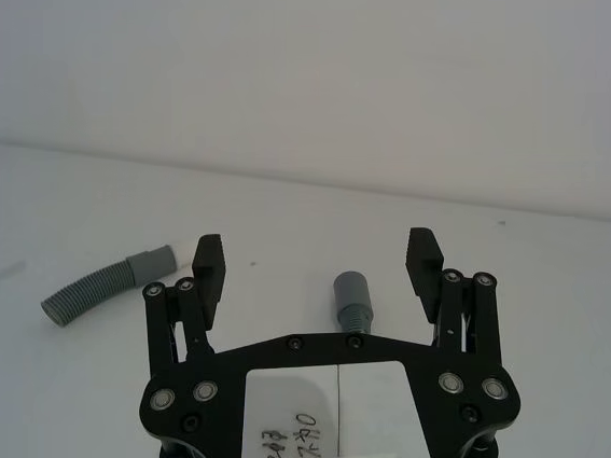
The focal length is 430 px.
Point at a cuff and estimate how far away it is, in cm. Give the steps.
Location: (351, 295)
Opposite edges: (336, 297), (369, 293)
Size in the image = √((369 - 336)² + (297 - 293)²) = 33 px
Actual size ≈ 2.5 cm
Depth = focal length × actual size / size in the image = 430 × 2.5 / 33 = 32.6 cm
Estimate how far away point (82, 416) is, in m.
0.26
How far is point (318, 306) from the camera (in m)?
0.34
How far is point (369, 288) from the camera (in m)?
0.36
